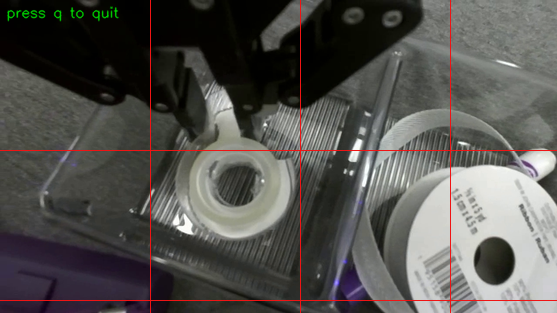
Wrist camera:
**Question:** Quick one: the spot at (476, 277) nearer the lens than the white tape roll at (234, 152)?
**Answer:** Yes.

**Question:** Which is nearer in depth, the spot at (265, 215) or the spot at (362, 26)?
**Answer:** The spot at (362, 26).

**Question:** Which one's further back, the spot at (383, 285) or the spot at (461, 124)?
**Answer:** The spot at (461, 124).

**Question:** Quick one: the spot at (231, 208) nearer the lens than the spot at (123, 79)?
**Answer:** No.

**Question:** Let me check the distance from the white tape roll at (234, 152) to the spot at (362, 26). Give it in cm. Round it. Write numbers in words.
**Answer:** Nine centimetres.

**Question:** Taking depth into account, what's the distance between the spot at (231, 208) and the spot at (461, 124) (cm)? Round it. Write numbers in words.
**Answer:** Thirteen centimetres.

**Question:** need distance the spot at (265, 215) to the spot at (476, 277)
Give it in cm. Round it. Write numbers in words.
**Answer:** Nine centimetres.

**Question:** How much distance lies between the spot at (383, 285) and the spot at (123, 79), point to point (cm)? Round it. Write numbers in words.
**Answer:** Thirteen centimetres.

